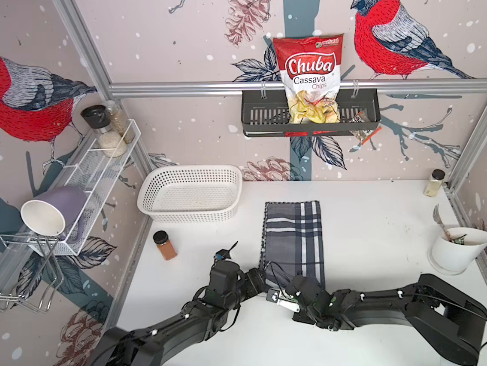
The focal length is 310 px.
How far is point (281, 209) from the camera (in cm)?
117.1
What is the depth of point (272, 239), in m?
1.072
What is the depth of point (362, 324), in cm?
62.9
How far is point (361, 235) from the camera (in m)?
1.091
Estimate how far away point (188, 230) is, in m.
1.105
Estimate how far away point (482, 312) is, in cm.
50.7
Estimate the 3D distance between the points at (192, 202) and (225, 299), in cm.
58.4
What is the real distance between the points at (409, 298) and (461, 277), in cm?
56.7
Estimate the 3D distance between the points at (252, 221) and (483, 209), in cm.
82.4
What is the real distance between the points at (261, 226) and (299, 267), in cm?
21.3
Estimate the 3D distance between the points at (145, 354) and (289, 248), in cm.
65.4
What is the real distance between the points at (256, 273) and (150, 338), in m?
0.374
